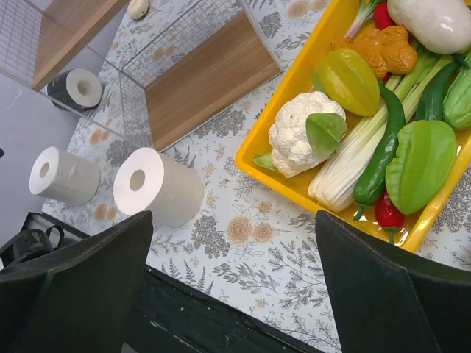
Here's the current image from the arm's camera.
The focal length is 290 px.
The correct sideways move for the gripper to avoid the big white paper towel roll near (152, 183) is to the right.
Decreasing the gripper's distance from the yellow bin near (337, 18) requires a lateral move to the right.
Toward the big white paper towel roll, the yellow bin near (337, 18) must move in the image in this vertical direction: down.
